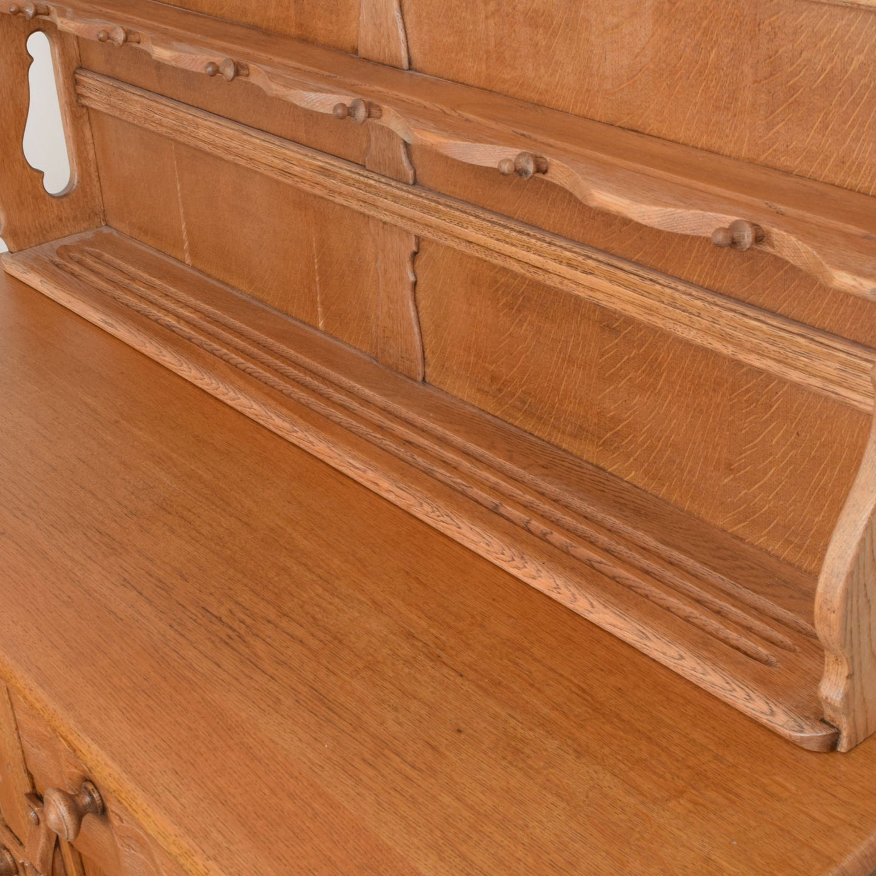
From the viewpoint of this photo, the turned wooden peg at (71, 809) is 115.3 cm away.
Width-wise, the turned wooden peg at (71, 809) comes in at 3.2 cm.
